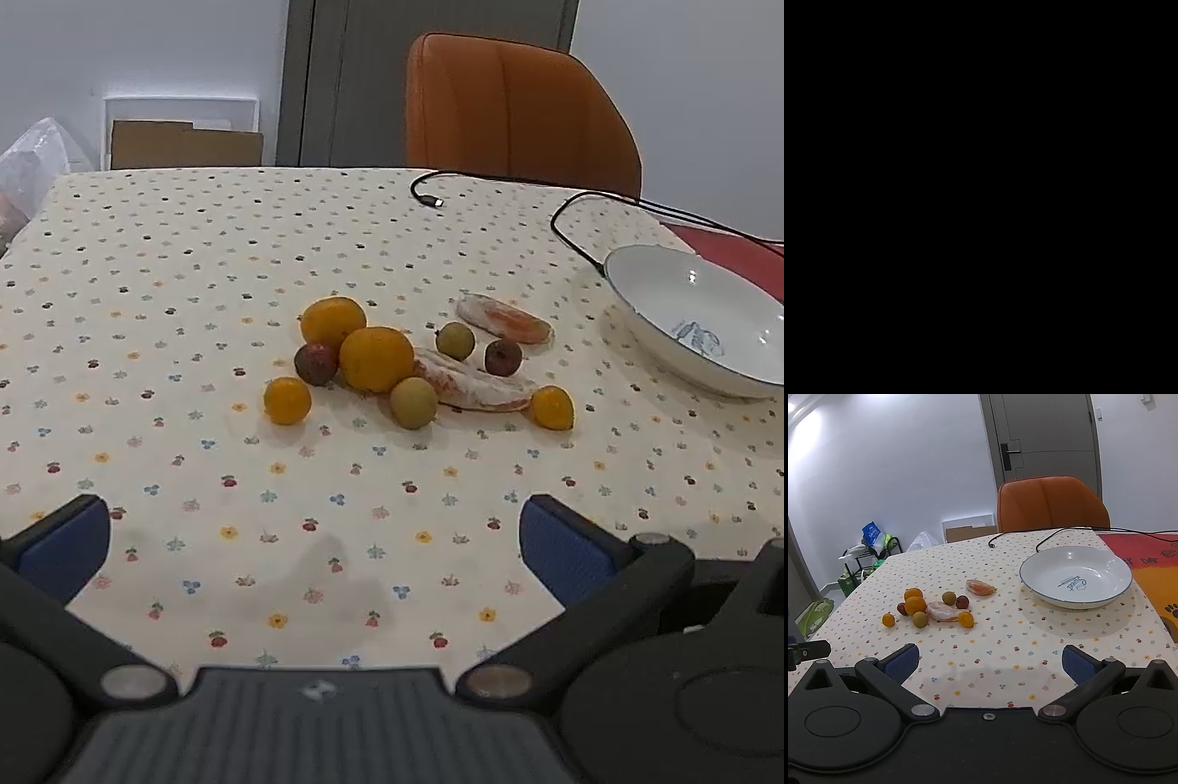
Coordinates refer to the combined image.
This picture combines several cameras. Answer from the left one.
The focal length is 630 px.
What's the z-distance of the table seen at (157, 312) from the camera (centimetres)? 39.9 cm.
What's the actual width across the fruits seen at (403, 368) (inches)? 1.6 in.
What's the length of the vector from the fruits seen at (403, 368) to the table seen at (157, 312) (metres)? 0.167 m.
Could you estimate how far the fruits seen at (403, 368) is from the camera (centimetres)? 33.5 cm.
